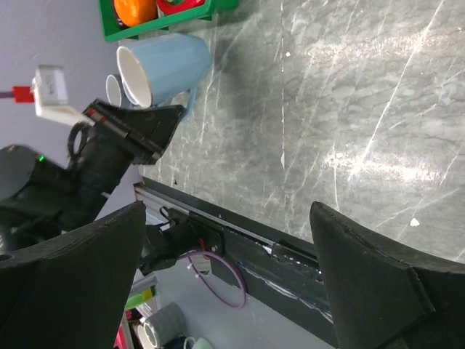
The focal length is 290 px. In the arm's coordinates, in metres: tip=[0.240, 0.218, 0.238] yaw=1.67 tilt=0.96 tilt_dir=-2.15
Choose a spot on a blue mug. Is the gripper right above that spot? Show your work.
Blue mug: pixel (162, 67)
Where the gripper would land: (398, 143)
Offset right in the image ≈ -0.239 m
Offset up in the image ≈ 0.075 m
Image right, in the arm's axes = (cos(yaw), sin(yaw)) = (cos(1.67), sin(1.67)) = (-0.099, 0.995)
Image up, in the arm's axes = (-sin(yaw), cos(yaw)) = (-0.995, -0.099)
Move = offset right × image right + offset up × image up = -0.239 × (-0.099, 0.995) + 0.075 × (-0.995, -0.099) = (-0.051, -0.245) m
Goal = tip + move = (0.240, 0.218) + (-0.051, -0.245) = (0.189, -0.027) m
Length of the move = √((-0.051)² + (-0.245)²) = 0.250 m
Lined up (within 0.02 m)? 0.250 ≥ 0.02, so no
